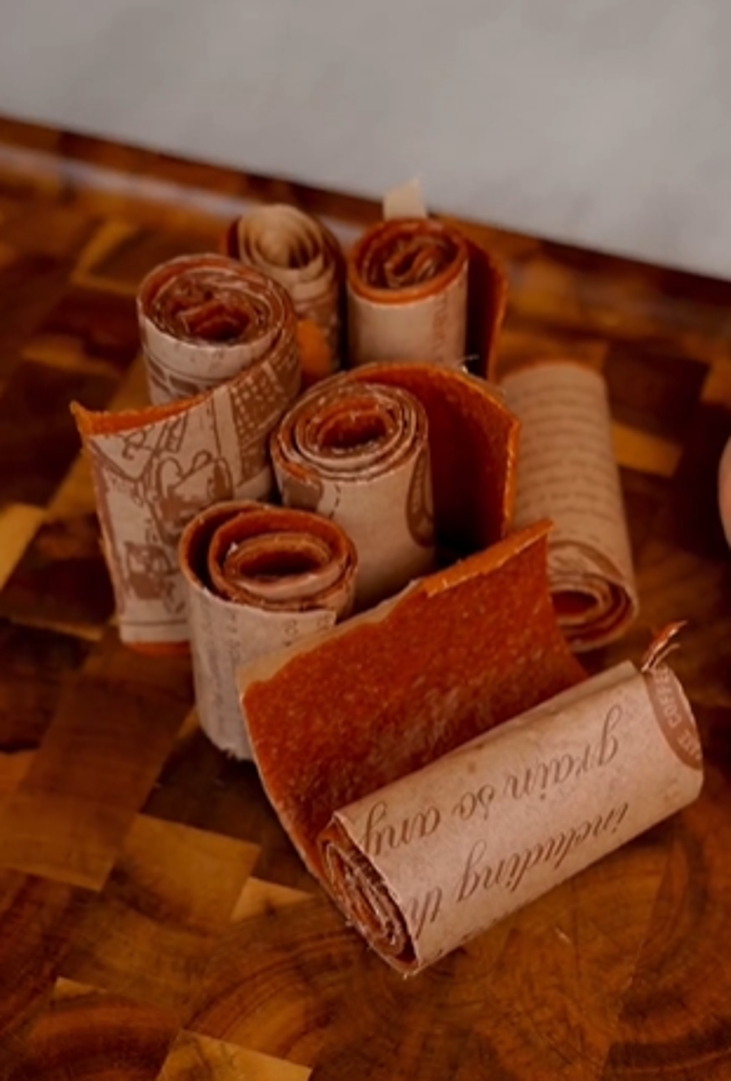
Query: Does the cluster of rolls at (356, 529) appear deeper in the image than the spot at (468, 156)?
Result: no
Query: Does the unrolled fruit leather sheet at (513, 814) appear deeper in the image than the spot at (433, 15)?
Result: no
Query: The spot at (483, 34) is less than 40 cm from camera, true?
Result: no
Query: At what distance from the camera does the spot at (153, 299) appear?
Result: 42.8 cm
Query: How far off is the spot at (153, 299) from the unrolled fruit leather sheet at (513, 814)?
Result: 9.3 cm
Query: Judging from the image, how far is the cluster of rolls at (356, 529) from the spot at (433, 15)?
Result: 9.8 cm
